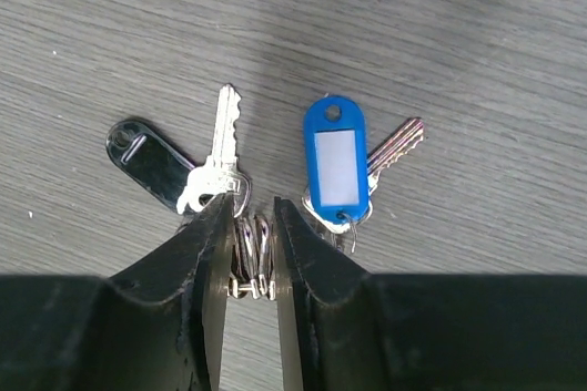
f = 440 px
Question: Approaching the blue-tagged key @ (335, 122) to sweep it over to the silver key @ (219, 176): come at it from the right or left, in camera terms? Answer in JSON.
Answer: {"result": "right"}

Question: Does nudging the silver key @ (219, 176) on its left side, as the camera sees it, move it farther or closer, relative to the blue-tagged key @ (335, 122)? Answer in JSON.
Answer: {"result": "closer"}

